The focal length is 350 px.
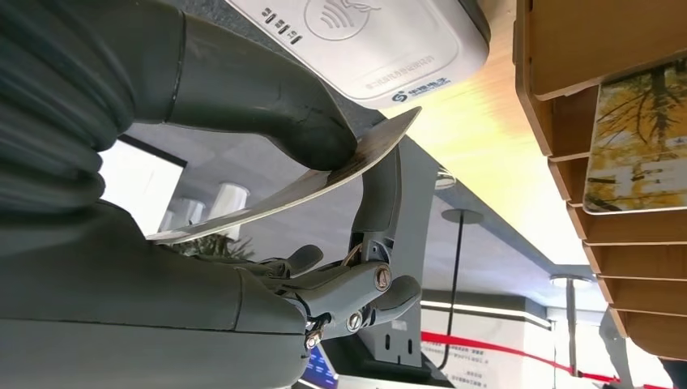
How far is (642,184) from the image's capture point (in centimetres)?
8.2

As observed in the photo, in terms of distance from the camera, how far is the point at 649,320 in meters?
0.19

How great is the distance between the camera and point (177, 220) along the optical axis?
3570mm

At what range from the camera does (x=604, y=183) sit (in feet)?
0.29

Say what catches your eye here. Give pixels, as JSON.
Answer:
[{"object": "thin card", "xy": [324, 173]}, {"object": "yellow picture card", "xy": [640, 146]}]

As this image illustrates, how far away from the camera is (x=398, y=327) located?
4.157 feet

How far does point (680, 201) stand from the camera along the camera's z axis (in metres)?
0.07

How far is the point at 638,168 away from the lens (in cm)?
8.6
